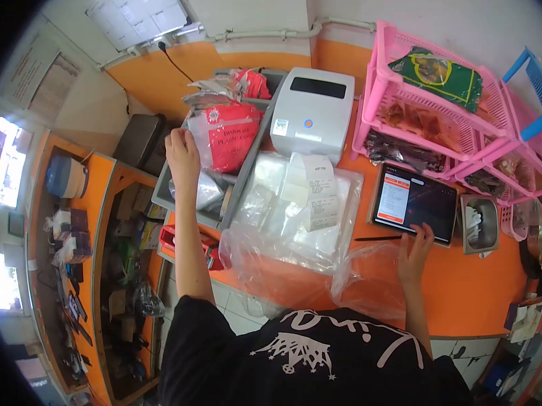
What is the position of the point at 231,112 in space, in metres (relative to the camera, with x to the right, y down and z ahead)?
(-0.090, -0.200, 0.425)

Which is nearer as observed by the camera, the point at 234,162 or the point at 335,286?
the point at 335,286

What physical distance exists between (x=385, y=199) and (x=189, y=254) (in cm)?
46.0

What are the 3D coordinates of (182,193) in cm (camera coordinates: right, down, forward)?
(-16.1, -1.7, 35.2)

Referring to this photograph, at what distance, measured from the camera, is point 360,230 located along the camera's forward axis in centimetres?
51.5

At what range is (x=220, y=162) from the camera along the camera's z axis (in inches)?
17.86

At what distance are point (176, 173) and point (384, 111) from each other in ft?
1.519

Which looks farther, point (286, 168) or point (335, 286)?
point (286, 168)

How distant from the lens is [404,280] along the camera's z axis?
34.8 centimetres

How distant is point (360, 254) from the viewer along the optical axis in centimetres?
46.7

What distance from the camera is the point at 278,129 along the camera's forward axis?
1.481ft

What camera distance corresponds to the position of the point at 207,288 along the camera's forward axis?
0.359 m

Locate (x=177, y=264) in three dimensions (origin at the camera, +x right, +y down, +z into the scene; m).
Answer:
(-0.175, 0.111, 0.345)

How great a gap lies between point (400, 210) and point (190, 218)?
1.582 feet

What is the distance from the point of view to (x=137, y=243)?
1.209 m

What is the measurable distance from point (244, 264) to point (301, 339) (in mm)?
247

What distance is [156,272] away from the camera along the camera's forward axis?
4.566 ft

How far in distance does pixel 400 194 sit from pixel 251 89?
519 millimetres

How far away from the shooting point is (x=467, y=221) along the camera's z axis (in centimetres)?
36.7

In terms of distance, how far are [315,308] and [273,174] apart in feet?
1.243
